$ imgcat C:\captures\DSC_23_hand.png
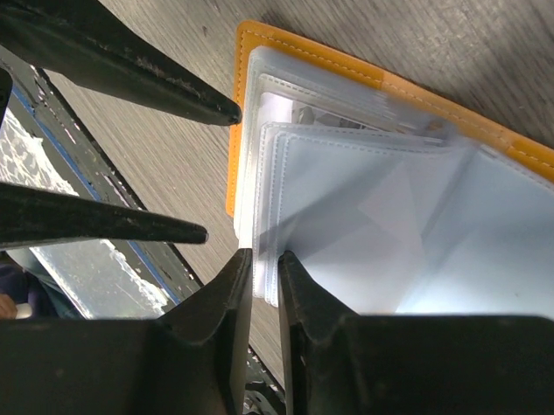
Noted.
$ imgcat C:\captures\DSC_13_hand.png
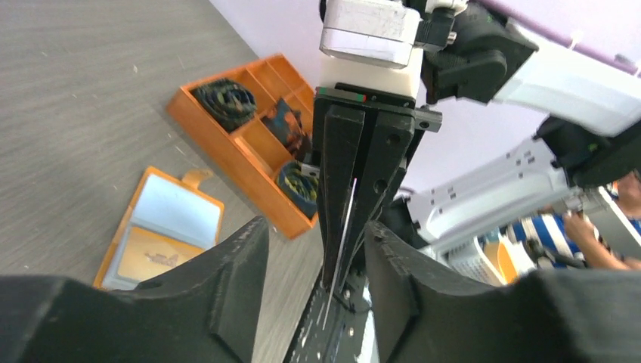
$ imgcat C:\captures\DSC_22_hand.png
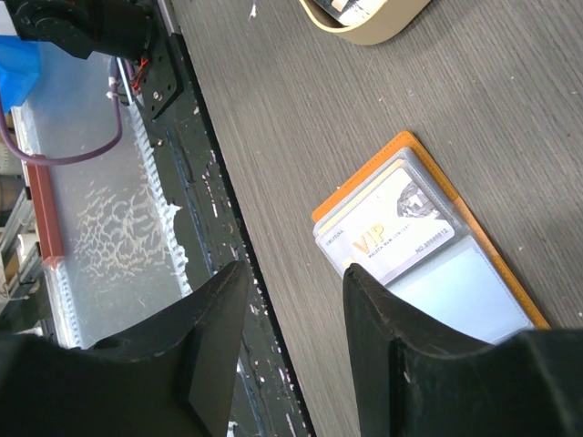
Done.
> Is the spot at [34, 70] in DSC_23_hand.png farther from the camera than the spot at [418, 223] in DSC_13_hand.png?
no
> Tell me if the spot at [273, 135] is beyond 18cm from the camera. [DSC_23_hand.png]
no
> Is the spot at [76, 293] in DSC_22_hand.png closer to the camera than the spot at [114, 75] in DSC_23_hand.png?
no
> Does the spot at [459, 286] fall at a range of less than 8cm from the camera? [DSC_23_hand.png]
no
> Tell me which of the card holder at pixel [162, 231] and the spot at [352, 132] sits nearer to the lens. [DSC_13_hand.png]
the spot at [352, 132]
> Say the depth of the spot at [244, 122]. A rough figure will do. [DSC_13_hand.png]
approx. 46cm
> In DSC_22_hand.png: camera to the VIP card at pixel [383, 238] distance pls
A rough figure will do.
approx. 26cm
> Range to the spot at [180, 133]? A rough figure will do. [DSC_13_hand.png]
approx. 45cm
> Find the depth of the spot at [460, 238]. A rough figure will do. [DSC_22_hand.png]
approx. 24cm
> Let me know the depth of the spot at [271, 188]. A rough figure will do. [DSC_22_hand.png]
approx. 36cm
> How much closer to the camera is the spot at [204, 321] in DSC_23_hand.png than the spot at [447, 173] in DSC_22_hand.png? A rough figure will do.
17cm
